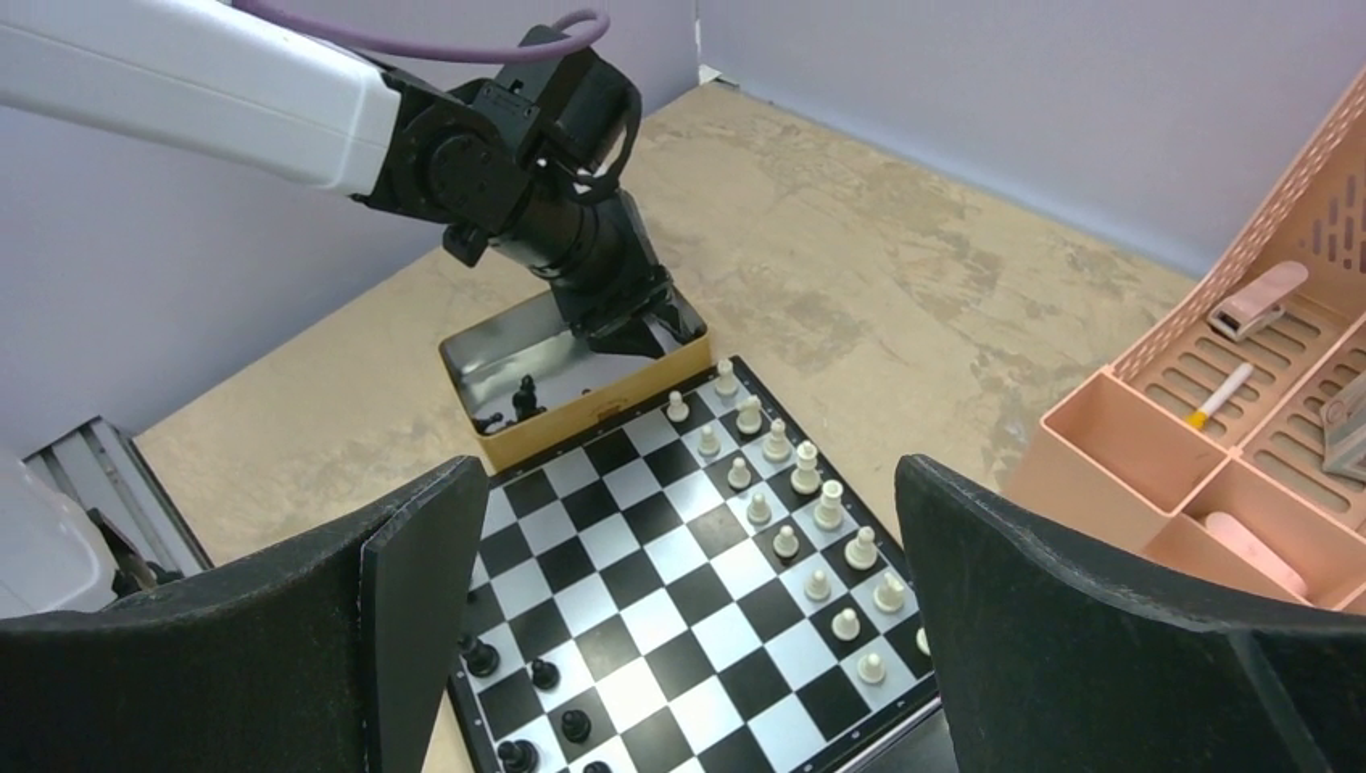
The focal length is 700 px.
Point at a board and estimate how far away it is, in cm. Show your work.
Location: (633, 586)
Opposite edges: (461, 723), (875, 518)
Apparent size = √((875 - 461)² + (723 - 518)²) = 462 px
True size ≈ 28.1 cm
Distance from the camera = focal length · true size / apparent size = 700 · 28.1 / 462 = 42.6 cm
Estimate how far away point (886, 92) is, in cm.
72.2
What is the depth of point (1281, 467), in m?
0.472
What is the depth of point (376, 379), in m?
0.588
